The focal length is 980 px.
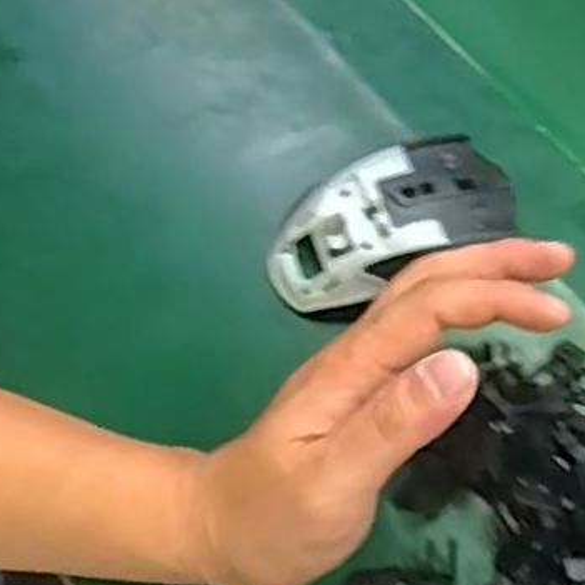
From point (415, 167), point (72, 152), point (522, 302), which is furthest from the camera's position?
point (72, 152)

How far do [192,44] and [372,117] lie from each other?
104 mm

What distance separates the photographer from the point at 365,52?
0.512 m

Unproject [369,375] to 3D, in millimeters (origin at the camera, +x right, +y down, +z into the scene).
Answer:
(27, 29, 346)

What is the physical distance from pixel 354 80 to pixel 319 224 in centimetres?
9.7

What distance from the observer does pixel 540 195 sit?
0.450m

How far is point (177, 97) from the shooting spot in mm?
503

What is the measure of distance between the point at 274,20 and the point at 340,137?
7.9cm

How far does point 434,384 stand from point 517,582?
4.58 inches

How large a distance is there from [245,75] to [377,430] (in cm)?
24.5

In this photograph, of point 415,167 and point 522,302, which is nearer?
point 522,302

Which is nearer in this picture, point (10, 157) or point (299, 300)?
point (299, 300)

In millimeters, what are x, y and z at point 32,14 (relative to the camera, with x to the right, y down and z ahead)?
(-142, -153, 544)

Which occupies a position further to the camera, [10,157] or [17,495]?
[10,157]

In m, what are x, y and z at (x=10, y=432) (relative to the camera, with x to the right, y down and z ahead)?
(-0.106, 0.053, 0.390)

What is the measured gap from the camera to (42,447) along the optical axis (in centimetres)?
38.5

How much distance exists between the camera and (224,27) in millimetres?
517

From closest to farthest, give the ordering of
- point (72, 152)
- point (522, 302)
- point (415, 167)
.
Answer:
1. point (522, 302)
2. point (415, 167)
3. point (72, 152)

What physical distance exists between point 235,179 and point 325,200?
62 millimetres

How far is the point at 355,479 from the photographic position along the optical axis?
0.329 meters

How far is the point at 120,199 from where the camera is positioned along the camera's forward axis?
48.8 centimetres

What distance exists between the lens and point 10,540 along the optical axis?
386 mm

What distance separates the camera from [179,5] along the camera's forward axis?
52.6cm
